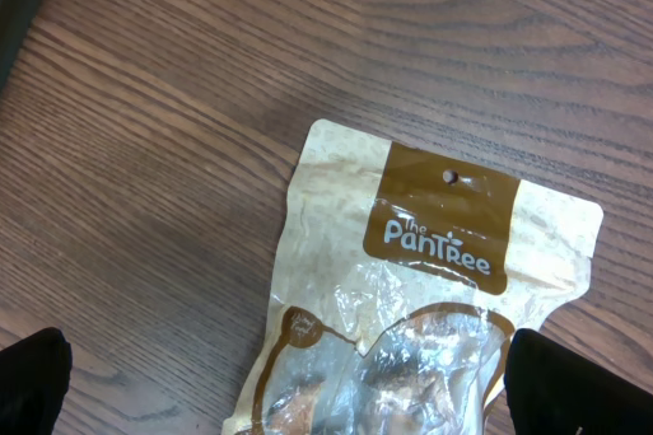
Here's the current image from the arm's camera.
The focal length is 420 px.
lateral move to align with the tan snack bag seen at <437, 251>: Right 8 cm
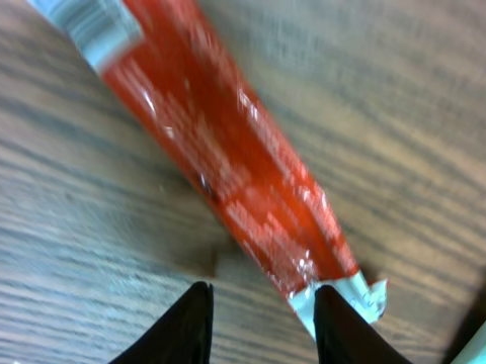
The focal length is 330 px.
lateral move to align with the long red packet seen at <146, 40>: Left 3 cm
